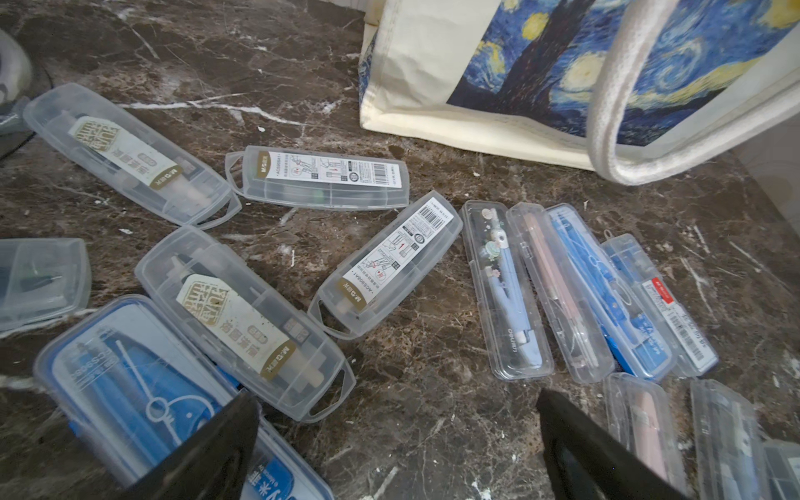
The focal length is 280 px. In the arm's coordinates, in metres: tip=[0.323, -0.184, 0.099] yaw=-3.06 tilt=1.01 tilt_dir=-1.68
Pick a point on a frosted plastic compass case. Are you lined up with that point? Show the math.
Frosted plastic compass case: pixel (521, 358)
Going straight down, the gripper lands at: (355, 412)
Offset right in the image ~ 0.111 m
Offset up in the image ~ 0.031 m
Image right, in the arm's axes = (cos(yaw), sin(yaw)) = (cos(-3.06), sin(-3.06)) = (-0.997, -0.082)
Image up, in the arm's axes = (-sin(yaw), cos(yaw)) = (0.082, -0.997)
Move = offset right * image right + offset up * image up = 0.111 * (-0.997, -0.082) + 0.031 * (0.082, -0.997) = (-0.108, -0.040) m
New position = tip + move = (0.323, -0.184) + (-0.108, -0.040) = (0.215, -0.224) m
Length of the move = sqrt((-0.108)**2 + (-0.040)**2) = 0.115 m
Lined up (within 0.02 m)? 0.115 >= 0.02, so no
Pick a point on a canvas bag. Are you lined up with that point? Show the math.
Canvas bag: pixel (671, 65)
Going straight down, the gripper lands at: (355, 412)
Offset right in the image ~ 0.195 m
Offset up in the image ~ 0.206 m
Image right, in the arm's axes = (cos(yaw), sin(yaw)) = (cos(-3.06), sin(-3.06)) = (-0.997, -0.082)
Image up, in the arm's axes = (-sin(yaw), cos(yaw)) = (0.082, -0.997)
Move = offset right * image right + offset up * image up = 0.195 * (-0.997, -0.082) + 0.206 * (0.082, -0.997) = (-0.178, -0.221) m
New position = tip + move = (0.323, -0.184) + (-0.178, -0.221) = (0.145, -0.405) m
Length of the move = sqrt((-0.178)**2 + (-0.221)**2) = 0.284 m
Lined up (within 0.02 m)? 0.284 >= 0.02, so no
